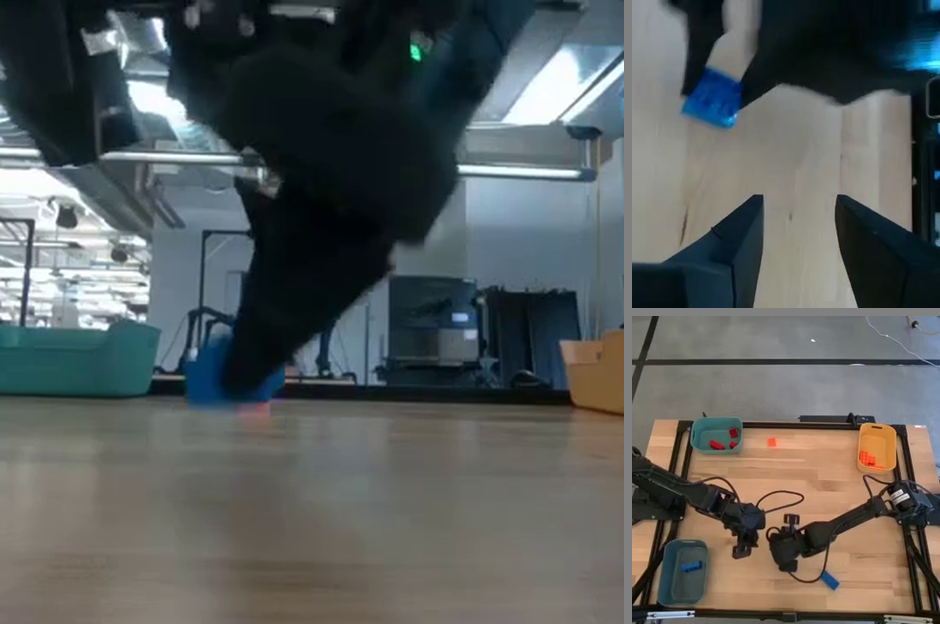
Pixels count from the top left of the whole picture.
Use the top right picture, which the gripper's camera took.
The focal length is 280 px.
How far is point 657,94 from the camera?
20.6cm

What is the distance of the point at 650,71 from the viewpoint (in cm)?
20.6

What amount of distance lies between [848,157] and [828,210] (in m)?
0.056

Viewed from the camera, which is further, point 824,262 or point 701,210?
point 824,262

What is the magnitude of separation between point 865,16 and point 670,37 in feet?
0.595

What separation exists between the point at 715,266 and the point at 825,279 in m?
0.229

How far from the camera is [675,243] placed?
20.2cm

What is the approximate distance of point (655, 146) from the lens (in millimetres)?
202

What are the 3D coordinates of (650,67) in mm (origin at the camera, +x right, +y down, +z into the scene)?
(-104, -66, 206)

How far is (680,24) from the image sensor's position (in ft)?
0.717

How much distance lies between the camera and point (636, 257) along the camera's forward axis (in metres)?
0.190

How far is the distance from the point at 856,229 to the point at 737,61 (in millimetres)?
197

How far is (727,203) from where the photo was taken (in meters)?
0.221

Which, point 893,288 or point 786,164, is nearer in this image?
point 893,288

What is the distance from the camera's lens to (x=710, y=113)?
181 mm

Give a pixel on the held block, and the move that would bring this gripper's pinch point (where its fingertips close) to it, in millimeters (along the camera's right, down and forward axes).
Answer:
[713, 96], offset (-53, -59, 73)

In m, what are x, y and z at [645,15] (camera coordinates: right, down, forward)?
(-0.109, -0.107, 0.208)

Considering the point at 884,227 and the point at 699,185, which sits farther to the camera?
the point at 699,185
